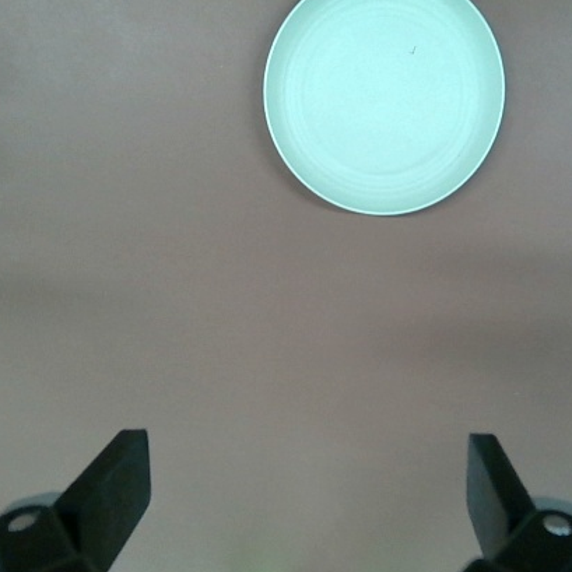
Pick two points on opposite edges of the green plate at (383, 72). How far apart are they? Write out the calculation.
Real size ~ 22.6 cm
Opposite edges: (265, 90), (504, 90)
Size in pixels = 504 - 265 = 239 px
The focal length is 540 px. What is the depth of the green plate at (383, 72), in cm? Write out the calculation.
Distance = focal length * real size / size in pixels = 540 * 22.6 / 239 = 51.1 cm
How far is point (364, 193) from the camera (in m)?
0.538
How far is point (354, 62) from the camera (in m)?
0.515
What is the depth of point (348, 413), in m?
0.604
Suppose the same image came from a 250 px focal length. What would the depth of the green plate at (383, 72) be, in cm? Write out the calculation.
Distance = focal length * real size / size in pixels = 250 * 22.6 / 239 = 23.6 cm
